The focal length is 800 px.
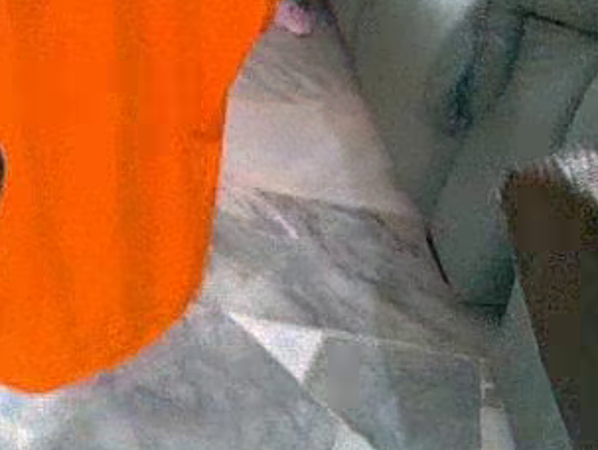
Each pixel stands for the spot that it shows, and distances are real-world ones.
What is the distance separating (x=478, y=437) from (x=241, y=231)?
465mm

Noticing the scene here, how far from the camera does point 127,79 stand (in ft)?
2.392

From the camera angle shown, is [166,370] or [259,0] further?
[166,370]

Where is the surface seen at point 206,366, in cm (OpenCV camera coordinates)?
(-12.5, 18.7, 108.8)

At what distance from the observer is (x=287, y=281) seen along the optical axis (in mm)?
1245

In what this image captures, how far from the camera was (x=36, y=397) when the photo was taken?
99.7cm

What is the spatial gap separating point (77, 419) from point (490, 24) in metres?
0.717

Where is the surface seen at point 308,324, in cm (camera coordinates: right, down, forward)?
(1.2, 14.1, 118.1)

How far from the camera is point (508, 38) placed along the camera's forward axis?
40.50 inches

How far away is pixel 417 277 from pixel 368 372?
0.226m

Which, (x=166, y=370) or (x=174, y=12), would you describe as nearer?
(x=174, y=12)

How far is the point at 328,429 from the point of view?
105.3 centimetres

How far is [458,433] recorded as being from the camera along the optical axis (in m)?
1.088

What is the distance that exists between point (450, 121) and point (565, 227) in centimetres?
110.1

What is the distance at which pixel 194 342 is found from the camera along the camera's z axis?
1116mm

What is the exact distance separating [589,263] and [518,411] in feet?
3.247

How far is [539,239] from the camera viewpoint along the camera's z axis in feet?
0.327

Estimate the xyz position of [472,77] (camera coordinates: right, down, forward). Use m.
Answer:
(0.231, -0.199, 1.097)

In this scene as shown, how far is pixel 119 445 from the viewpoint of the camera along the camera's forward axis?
973 millimetres

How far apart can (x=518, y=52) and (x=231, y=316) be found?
526mm
